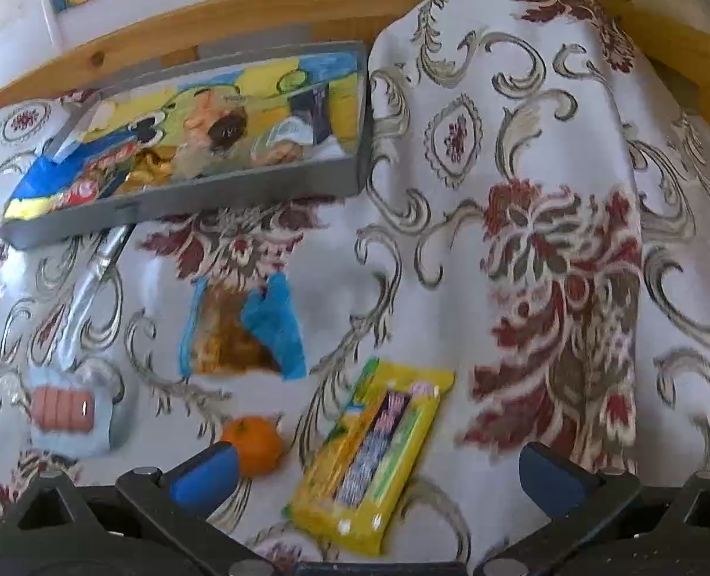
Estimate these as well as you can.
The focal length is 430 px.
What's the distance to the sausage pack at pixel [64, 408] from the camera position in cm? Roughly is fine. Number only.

26

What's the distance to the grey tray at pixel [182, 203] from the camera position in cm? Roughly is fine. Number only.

31

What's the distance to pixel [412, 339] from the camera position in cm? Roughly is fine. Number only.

27

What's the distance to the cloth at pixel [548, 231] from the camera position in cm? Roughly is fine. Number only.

22

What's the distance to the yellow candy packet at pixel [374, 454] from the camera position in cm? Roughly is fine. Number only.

21

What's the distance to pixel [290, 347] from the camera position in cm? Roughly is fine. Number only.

28

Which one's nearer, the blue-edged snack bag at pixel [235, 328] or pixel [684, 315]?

pixel [684, 315]

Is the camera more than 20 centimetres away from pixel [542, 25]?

Yes

